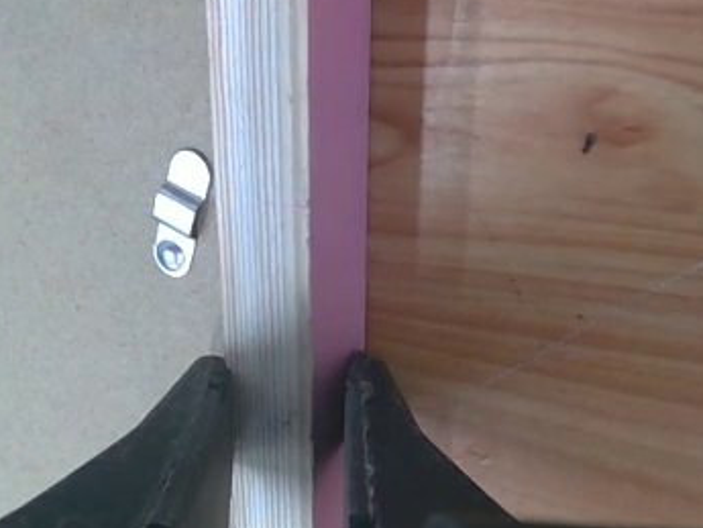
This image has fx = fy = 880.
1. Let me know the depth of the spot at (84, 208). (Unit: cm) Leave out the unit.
16.3
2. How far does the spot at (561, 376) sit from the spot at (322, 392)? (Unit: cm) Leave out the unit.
3.7
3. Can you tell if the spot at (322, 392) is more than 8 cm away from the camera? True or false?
True.
